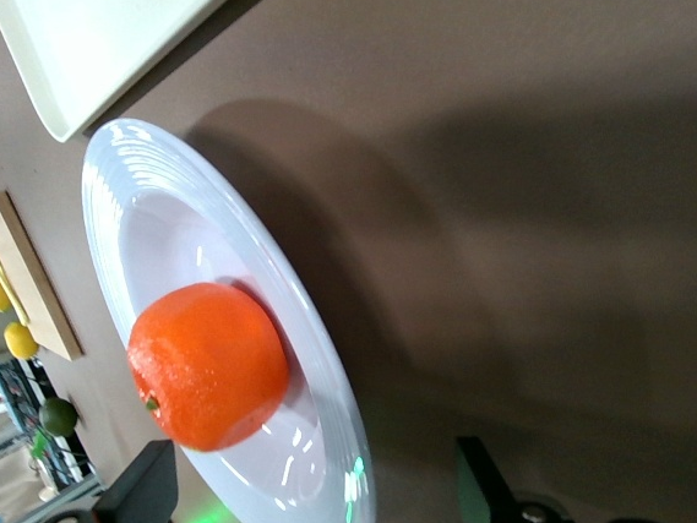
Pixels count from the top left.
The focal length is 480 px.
Which one's nearer, the point at x=622, y=323 or the point at x=205, y=492?
the point at x=622, y=323

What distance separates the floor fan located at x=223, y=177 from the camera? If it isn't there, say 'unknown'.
unknown

Which object lies further away from the lens, the point at x=374, y=420 or the point at x=651, y=12?
the point at x=374, y=420

Can the camera see the orange right now?
yep

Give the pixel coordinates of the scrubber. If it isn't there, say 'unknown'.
unknown

